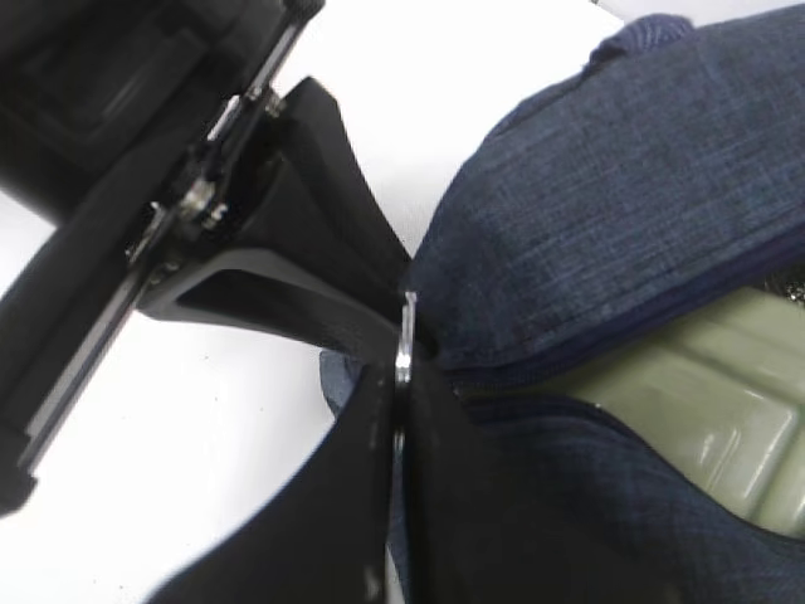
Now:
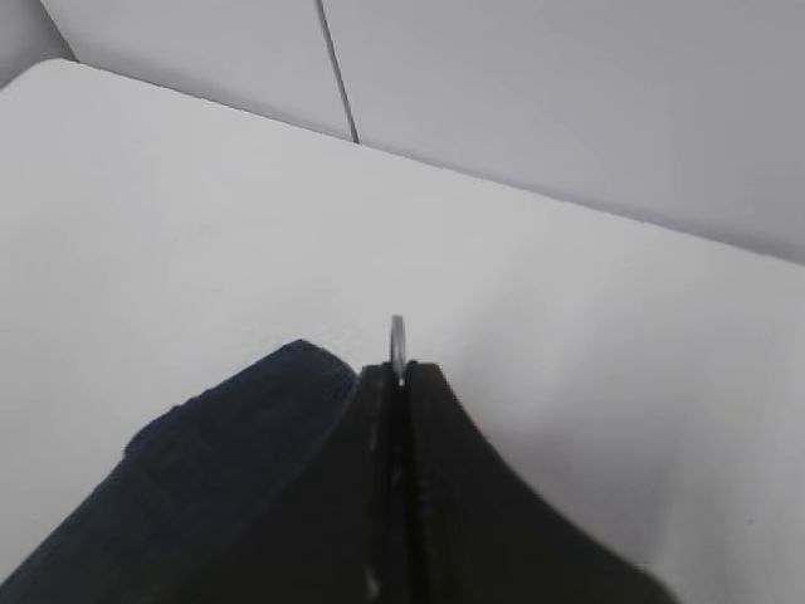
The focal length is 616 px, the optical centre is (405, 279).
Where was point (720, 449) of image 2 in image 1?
out of view
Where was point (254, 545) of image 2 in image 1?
on the gripper
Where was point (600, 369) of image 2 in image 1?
out of view
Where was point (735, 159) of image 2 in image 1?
out of view
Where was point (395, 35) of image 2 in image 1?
out of view
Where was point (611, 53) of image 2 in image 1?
out of view
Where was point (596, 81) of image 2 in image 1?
out of view
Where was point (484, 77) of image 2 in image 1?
out of view
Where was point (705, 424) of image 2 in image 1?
out of view
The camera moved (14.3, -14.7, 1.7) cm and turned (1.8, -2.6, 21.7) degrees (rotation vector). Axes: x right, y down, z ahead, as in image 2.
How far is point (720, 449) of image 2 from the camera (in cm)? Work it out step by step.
Same point in image 1: out of view, so can't triangulate
Estimated depth ~ 30.1 cm
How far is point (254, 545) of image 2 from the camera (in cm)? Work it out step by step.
Same point in image 1: it moves with the camera, so can't triangulate
Estimated depth ~ 6.5 cm
